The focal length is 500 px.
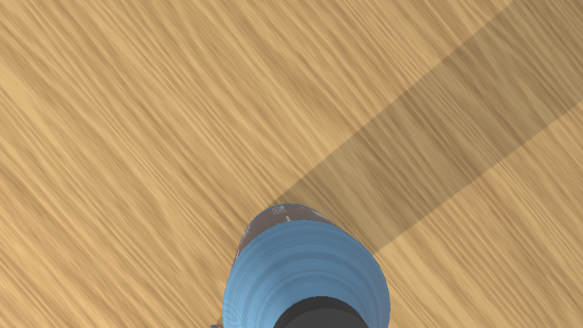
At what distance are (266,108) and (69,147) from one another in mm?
121

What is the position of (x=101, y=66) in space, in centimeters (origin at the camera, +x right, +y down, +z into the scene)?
(-11.6, -6.0, 30.5)

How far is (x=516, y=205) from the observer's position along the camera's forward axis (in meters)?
0.319

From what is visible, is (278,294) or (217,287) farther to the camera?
(217,287)

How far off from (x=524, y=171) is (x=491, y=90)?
5.7 centimetres

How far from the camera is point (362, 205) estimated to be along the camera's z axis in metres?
0.313

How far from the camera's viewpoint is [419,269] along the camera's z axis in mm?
314

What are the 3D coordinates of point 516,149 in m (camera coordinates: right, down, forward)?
(0.147, -0.009, 0.319)

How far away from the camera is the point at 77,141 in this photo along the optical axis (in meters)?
0.304

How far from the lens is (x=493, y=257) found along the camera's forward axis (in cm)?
31.7

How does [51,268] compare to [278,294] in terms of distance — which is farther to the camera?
[51,268]

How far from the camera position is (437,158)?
31.6 cm

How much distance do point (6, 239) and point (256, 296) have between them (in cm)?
20.8

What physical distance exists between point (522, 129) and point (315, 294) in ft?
0.752

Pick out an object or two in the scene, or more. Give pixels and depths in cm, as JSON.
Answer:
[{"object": "bottle", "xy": [301, 274], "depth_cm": 16.1}]

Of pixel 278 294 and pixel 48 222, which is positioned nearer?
pixel 278 294

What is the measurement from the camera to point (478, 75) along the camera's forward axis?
31.9 centimetres

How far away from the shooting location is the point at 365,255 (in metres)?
0.183
